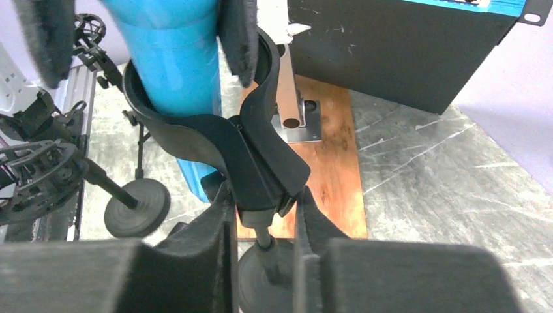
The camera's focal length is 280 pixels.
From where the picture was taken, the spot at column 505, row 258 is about 37cm away.
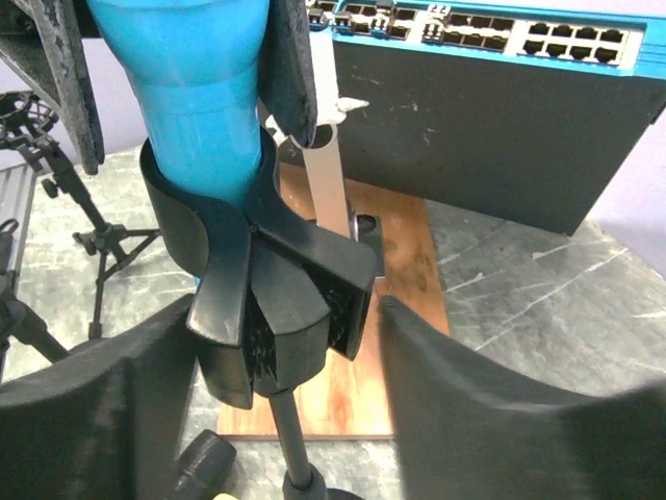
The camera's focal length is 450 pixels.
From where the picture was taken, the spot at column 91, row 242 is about 53cm away.
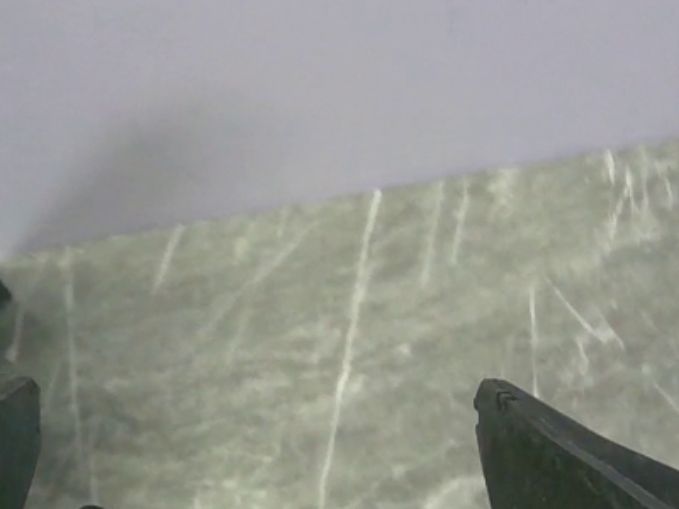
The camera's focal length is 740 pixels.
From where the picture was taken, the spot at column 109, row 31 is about 43cm away.
